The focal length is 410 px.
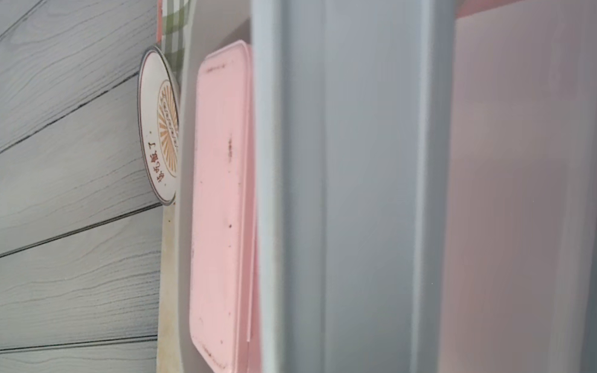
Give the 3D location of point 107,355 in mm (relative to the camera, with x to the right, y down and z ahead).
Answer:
(-326, 276, 757)

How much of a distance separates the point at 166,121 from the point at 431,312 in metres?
0.59

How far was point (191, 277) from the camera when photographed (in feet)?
1.04

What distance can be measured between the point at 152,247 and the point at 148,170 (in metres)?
0.16

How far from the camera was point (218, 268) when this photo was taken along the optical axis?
273 millimetres

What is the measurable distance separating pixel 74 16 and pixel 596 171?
70.2 cm

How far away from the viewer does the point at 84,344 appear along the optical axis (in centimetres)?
73.9

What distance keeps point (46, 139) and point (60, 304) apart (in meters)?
0.25

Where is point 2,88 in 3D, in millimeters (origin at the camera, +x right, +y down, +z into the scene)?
(-411, -129, 634)

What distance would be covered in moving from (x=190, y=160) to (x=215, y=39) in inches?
3.29

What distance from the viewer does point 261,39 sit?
5.8cm

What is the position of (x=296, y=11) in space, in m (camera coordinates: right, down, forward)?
(0.000, -0.022, 0.057)

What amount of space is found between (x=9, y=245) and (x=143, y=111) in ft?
0.91

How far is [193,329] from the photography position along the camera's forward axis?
31.3 centimetres

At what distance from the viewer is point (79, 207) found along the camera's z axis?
0.70m

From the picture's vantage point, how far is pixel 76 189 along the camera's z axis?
2.269 ft

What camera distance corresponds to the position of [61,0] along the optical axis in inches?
24.81

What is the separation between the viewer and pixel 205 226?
29.3 cm
